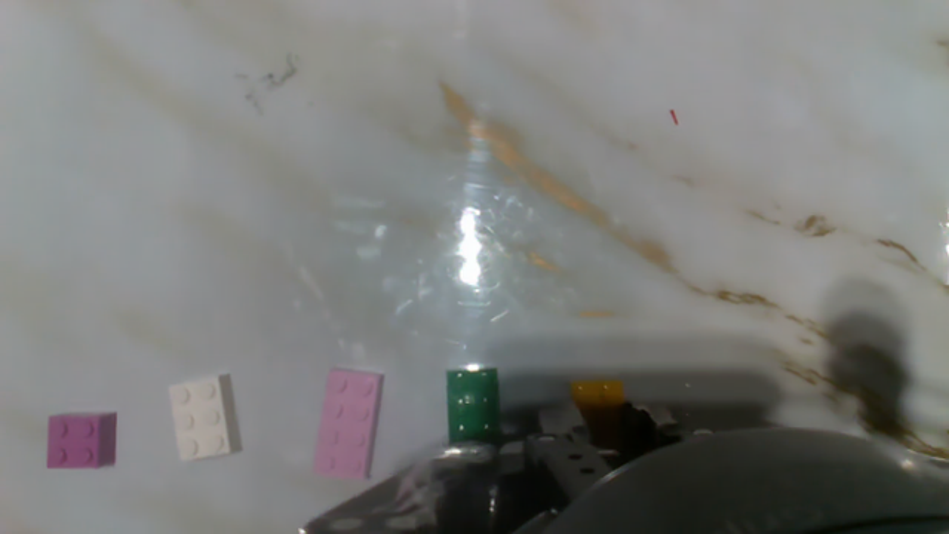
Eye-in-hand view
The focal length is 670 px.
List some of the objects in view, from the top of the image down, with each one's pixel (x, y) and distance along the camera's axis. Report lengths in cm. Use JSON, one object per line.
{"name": "green lego brick", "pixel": [473, 396], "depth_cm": 20.8}
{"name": "pink lego brick", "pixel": [350, 408], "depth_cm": 20.8}
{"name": "white lego brick", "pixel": [202, 411], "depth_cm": 20.9}
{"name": "pink lego brick", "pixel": [74, 441], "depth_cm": 20.8}

